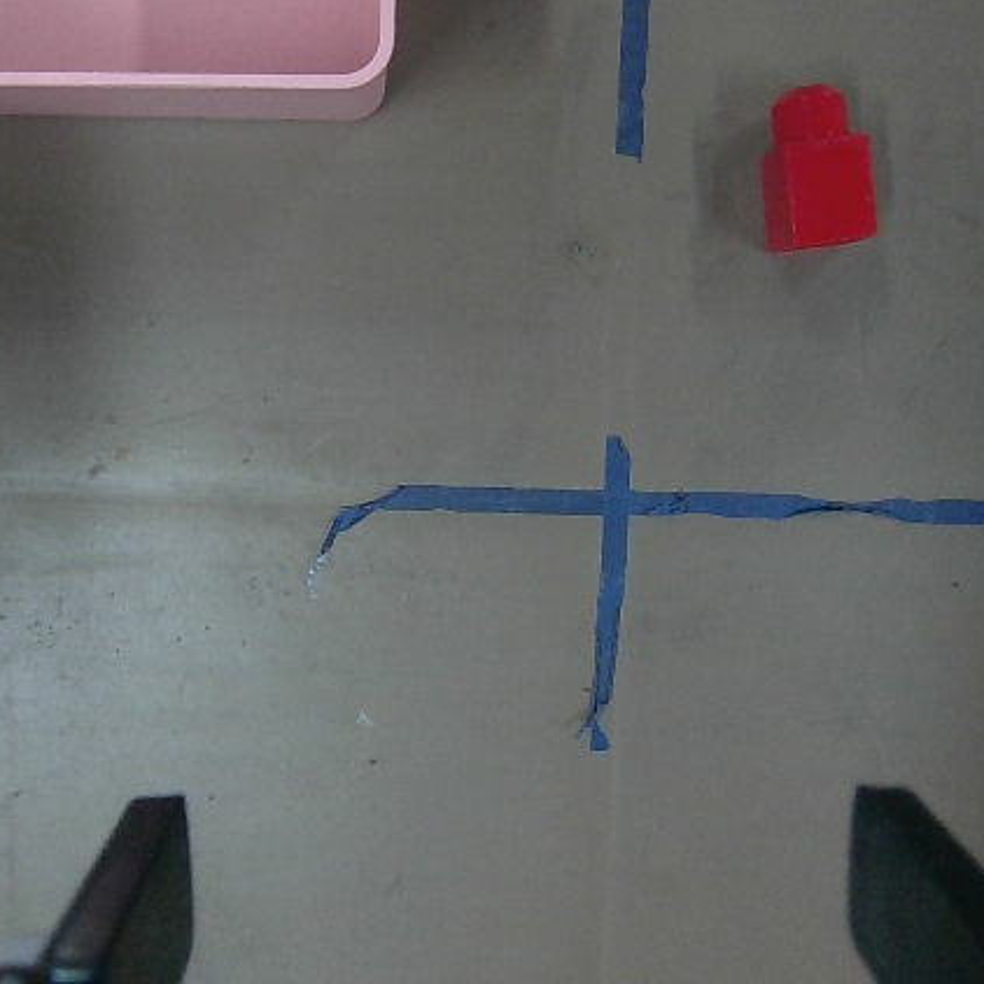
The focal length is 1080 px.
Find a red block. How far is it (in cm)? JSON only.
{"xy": [819, 169], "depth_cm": 38.6}
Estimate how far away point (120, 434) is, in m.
0.430
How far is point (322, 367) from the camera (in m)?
0.426
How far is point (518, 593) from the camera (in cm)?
43.4
